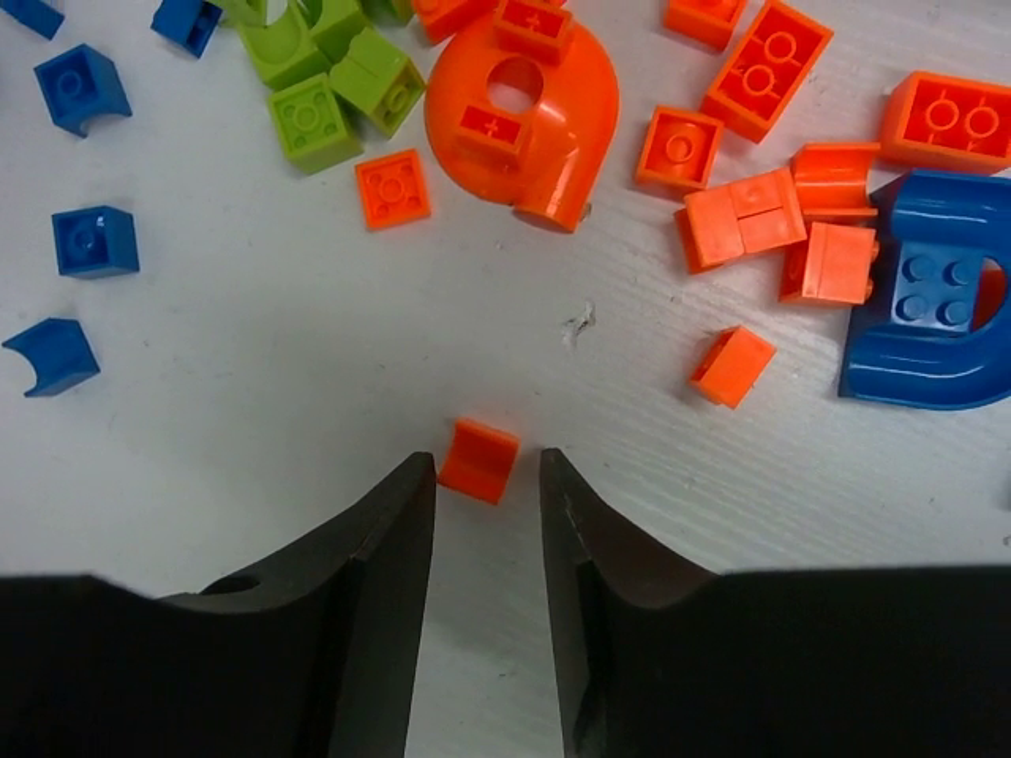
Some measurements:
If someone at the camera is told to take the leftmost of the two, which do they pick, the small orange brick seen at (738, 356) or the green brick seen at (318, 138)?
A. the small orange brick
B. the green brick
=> B.
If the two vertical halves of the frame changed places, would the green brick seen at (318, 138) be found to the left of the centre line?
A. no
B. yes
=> A.
